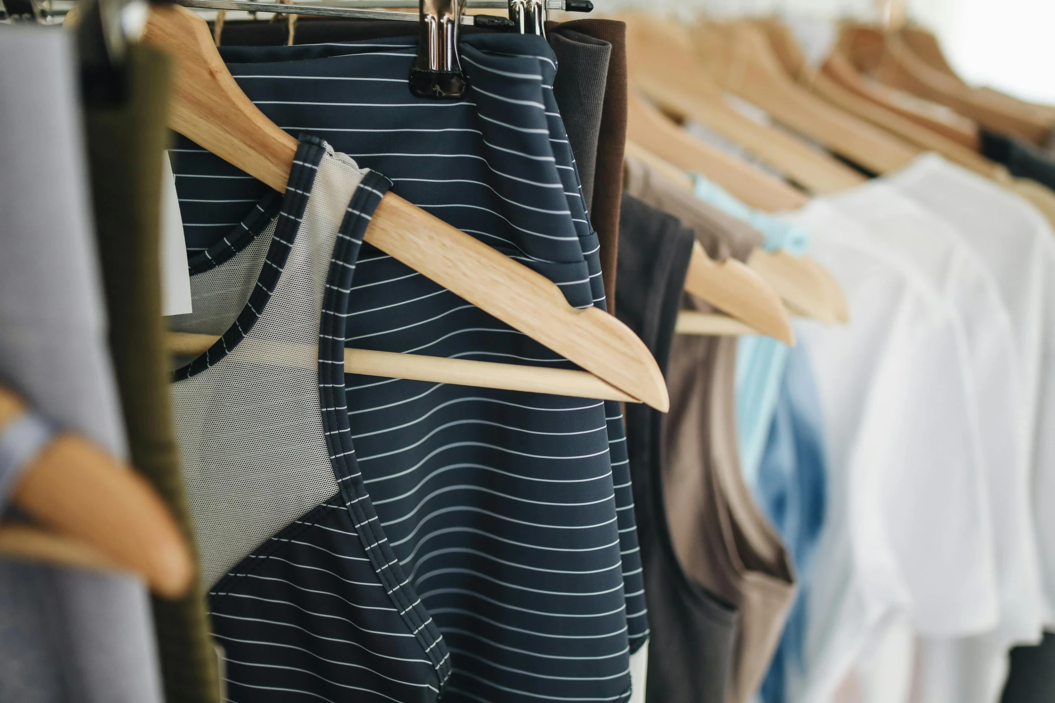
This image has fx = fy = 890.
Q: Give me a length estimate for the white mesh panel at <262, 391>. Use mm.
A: 235 mm
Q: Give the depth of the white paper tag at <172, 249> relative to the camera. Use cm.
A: 46.2 cm
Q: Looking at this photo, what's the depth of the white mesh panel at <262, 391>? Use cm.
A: 46.6 cm
